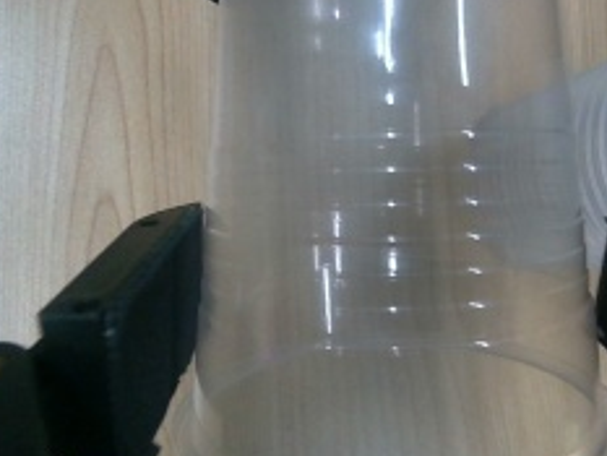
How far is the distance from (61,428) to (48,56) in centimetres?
14.8

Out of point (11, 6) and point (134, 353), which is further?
point (11, 6)

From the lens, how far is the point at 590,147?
0.158 m

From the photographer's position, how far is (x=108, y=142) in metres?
0.189

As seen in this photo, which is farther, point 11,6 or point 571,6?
point 571,6

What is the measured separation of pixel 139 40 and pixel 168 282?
136mm

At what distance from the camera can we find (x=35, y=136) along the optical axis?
18.3cm

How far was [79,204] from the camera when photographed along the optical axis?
0.185 metres

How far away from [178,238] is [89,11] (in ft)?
0.445

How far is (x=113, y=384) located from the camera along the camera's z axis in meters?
0.069

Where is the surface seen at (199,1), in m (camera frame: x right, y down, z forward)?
(-0.036, -0.080, 0.200)

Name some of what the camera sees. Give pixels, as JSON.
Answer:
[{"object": "clear plastic cup", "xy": [394, 243]}]

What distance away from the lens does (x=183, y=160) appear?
19.5cm

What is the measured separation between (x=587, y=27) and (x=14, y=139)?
0.242m

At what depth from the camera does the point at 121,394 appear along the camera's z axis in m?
0.070

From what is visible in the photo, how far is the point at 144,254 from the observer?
0.081 metres

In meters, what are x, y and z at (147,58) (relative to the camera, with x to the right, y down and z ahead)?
(-0.052, -0.057, 0.194)
